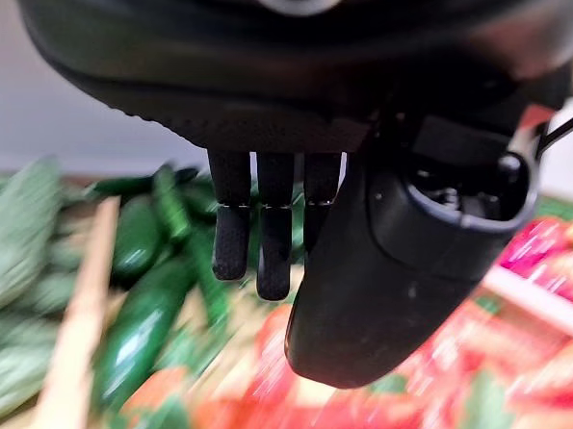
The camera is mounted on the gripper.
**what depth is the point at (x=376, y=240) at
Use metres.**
The depth is 0.050 meters.

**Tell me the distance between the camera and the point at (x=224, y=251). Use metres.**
That's 0.135 meters.

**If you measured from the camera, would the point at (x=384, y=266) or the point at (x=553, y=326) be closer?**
The point at (x=384, y=266).

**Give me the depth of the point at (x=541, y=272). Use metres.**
Its depth is about 0.306 meters.

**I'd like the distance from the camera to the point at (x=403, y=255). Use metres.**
Around 0.049 meters.

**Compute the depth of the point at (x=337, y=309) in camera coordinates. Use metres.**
That's 0.062 meters.

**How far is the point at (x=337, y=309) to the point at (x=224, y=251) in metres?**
About 0.082 meters apart.

